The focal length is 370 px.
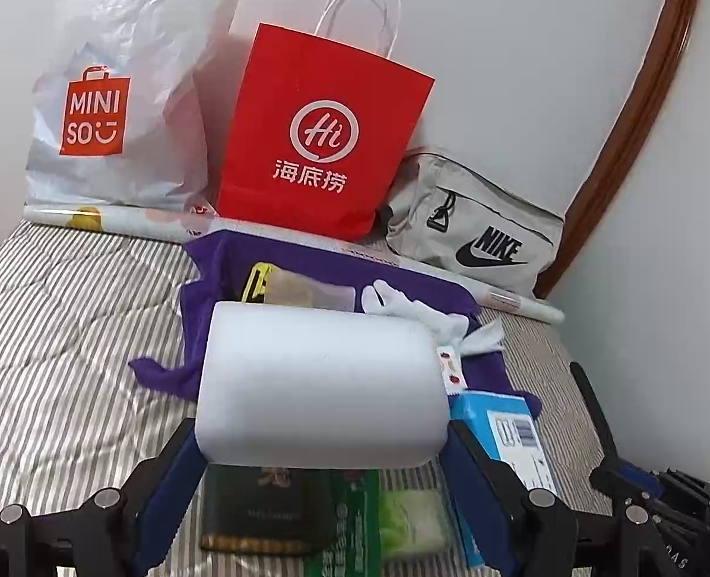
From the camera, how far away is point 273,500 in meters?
0.175

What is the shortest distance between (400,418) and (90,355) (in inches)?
11.29

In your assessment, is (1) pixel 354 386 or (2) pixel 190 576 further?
(2) pixel 190 576

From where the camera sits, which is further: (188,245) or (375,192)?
(375,192)

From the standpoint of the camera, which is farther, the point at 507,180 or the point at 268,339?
the point at 507,180

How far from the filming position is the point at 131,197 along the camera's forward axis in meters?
0.364

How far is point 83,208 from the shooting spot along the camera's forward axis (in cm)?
34.0

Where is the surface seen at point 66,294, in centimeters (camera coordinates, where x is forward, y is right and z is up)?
(28.5, -29.0, 0.2)

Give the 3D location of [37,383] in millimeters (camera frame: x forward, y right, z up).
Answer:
(207, -260, -71)

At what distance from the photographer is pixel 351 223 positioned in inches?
20.70

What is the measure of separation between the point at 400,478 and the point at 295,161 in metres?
0.385

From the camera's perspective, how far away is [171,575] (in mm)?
157

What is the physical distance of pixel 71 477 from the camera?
0.566ft

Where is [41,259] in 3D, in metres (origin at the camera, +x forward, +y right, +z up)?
(0.301, -0.351, 0.045)

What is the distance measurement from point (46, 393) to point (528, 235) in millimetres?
678

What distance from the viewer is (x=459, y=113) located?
1.836ft

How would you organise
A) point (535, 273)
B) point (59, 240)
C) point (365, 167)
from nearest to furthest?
1. point (59, 240)
2. point (365, 167)
3. point (535, 273)

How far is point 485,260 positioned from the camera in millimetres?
555

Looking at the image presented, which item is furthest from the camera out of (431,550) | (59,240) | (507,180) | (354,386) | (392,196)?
(507,180)

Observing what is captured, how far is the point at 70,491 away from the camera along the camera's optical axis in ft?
0.541

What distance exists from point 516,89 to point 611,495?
0.625m

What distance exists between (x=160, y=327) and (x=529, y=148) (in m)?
0.689

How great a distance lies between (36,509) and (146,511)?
211 mm
